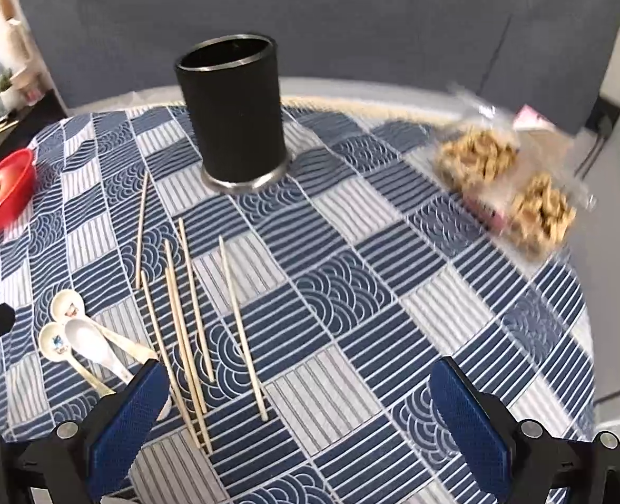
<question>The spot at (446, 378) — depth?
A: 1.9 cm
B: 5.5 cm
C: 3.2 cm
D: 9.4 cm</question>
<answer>D</answer>
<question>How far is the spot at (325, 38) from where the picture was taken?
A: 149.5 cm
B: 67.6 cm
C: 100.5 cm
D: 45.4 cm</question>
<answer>D</answer>
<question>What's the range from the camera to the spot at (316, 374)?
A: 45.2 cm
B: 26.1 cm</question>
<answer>B</answer>
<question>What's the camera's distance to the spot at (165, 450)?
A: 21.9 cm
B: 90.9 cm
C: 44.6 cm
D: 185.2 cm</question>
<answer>A</answer>
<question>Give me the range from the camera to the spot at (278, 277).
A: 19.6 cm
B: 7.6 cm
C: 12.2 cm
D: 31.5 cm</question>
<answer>D</answer>
